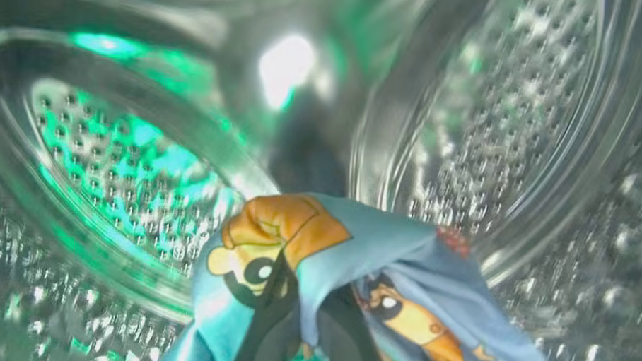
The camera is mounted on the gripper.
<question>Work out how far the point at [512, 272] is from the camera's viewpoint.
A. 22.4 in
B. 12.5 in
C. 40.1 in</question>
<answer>B</answer>
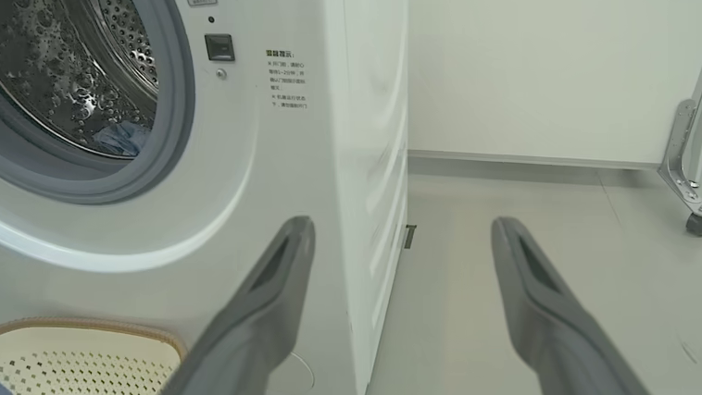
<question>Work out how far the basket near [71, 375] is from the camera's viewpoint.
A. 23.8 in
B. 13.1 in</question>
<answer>A</answer>
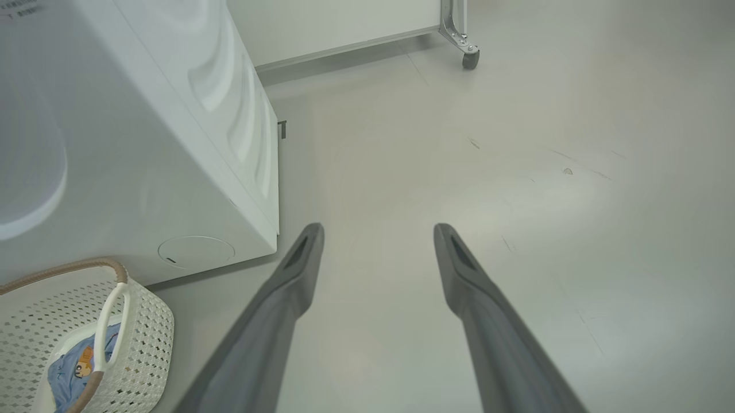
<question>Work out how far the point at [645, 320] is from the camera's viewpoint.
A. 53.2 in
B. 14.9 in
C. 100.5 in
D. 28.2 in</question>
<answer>B</answer>
